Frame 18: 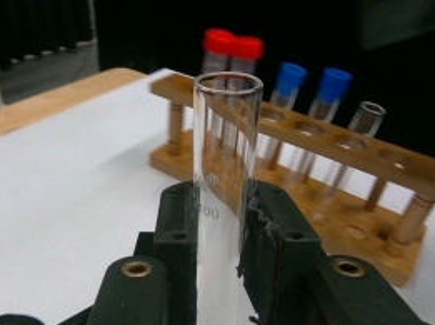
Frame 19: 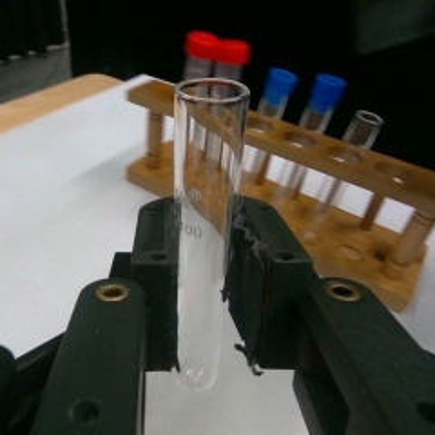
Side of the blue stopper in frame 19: right.
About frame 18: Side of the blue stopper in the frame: right.
